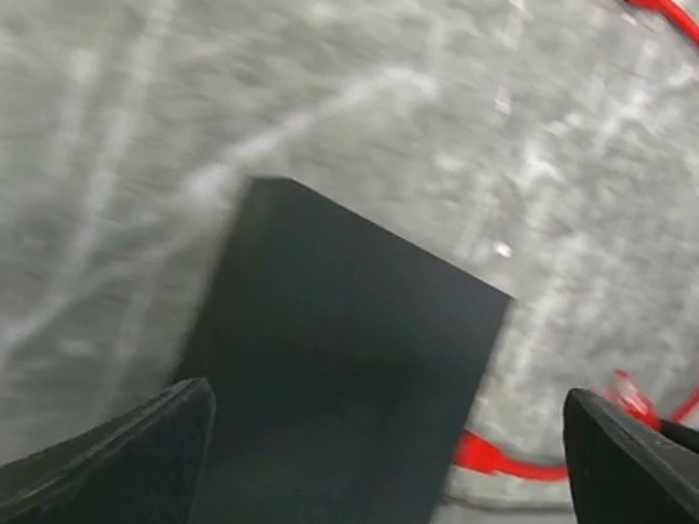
Tell me the distance from the viewpoint to the spot at x=445, y=206. Give it in meters. about 0.252 m
What distance is the spot at x=675, y=206 from the camera at, in meters? about 0.328 m
Say whether the spot at x=283, y=439 sits closer to the lens than the spot at x=204, y=385 does. True or false? false
Does the spot at x=16, y=188 fall at a range of less than 0.1 m from the camera? True or false? false
Say the depth of the spot at x=375, y=255. Give it in meters. about 0.206 m
